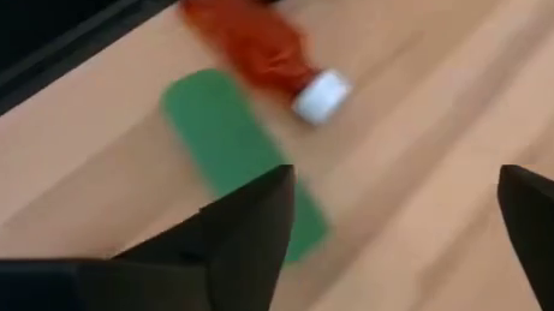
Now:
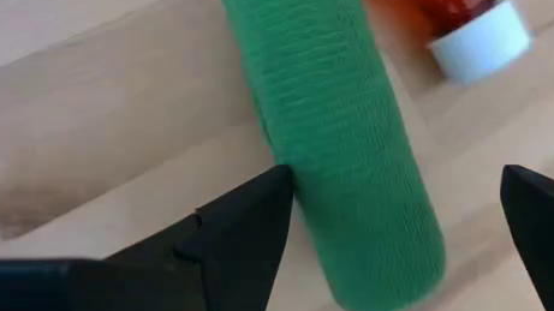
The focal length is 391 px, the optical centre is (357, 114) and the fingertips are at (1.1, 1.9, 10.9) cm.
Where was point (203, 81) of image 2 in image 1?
[163, 167]
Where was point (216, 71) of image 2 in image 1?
[170, 159]
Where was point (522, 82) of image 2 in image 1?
[363, 114]
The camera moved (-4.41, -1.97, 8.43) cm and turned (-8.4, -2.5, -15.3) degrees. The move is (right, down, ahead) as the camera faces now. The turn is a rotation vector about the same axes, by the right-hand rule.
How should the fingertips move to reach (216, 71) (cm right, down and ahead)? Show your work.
Match in image 1: (170, 159)
Lens distortion: small
With the camera's turn undone = (170, 159) rotated by (8.4, 2.5, 15.3) degrees = (192, 54)
Disparity in x = 192 - 216 = -24 px
Pixels from centre = 192 - 357 = -165 px
Depth = (focal length · move right - pixels from centre · move ahead) / disparity = (391 · (-4.41) - (-165) · 8.43) / (-24) = (-1724.31 - (-1390.95)) / (-24) = -333.36 / (-24) = 13.9 cm
Right of the camera = (x - centre x) · depth / focal length = (216 - 357) · 13.9 / 391 = -5.0 cm
Down from the camera = (y - centre y) · depth / focal length = (71 - 114) · 13.9 / 391 = -1.5 cm
Offset = (right, down, depth) - fingertips = (-5.0, -1.5, 13.9) - (1.1, 1.9, 10.9) = (-6.1, -3.4, 3.0) cm
Would the fingertips close on that exact spot? no
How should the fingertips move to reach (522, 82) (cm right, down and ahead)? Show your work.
Match in image 1: (363, 114)
Lens distortion: small
With the camera's turn undone = (363, 114) rotated by (8.4, 2.5, 15.3) degrees = (388, 61)
Disparity in x = 388 - 522 = -134 px
Pixels from centre = 388 - 357 = 31 px
Depth = (focal length · move right - pixels from centre · move ahead) / disparity = (391 · (-4.41) - 31 · 8.43) / (-134) = (-1724.31 - 261.33) / (-134) = -1985.64 / (-134) = 14.8 cm
Right of the camera = (x - centre x) · depth / focal length = (522 - 357) · 14.8 / 391 = 6.2 cm
Down from the camera = (y - centre y) · depth / focal length = (82 - 114) · 14.8 / 391 = -1.2 cm
Offset = (right, down, depth) - fingertips = (6.2, -1.2, 14.8) - (1.1, 1.9, 10.9) = (5.1, -3.1, 3.9) cm
Would the fingertips close on that exact spot? no
